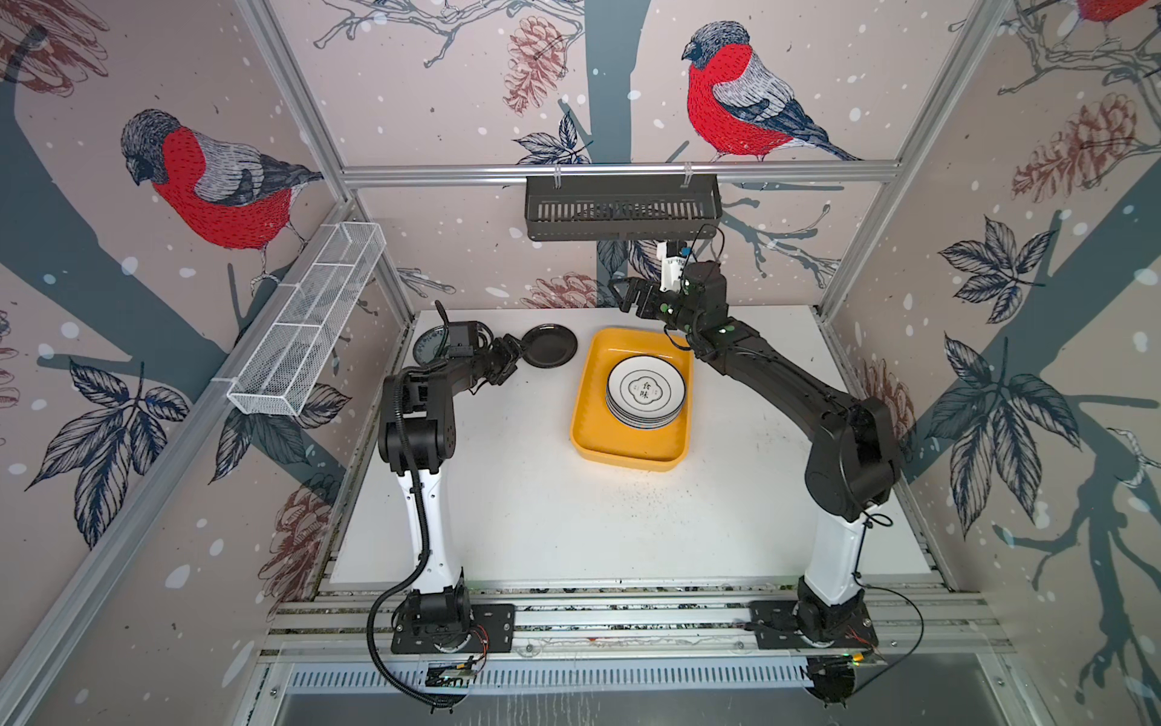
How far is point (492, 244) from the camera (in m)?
1.11
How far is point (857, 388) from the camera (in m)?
1.12
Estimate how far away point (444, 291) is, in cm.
121.8
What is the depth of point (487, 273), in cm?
117.9
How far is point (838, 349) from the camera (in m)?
1.20
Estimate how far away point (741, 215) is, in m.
1.05
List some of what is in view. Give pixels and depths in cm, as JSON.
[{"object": "small black plate", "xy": [546, 345], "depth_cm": 113.4}, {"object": "black hanging wire basket", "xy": [559, 207], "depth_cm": 95.2}]
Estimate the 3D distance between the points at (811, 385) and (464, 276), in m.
0.92
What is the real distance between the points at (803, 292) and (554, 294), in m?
0.69
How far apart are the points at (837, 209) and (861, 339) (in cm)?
32.9
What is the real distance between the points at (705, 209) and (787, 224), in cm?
26.4
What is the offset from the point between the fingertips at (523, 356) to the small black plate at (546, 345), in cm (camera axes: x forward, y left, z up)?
4.0, -5.4, 2.7
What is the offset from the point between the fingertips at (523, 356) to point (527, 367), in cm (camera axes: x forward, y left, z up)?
0.3, -1.0, -2.7
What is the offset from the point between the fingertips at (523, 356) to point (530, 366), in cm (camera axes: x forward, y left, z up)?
0.3, -1.6, -2.6
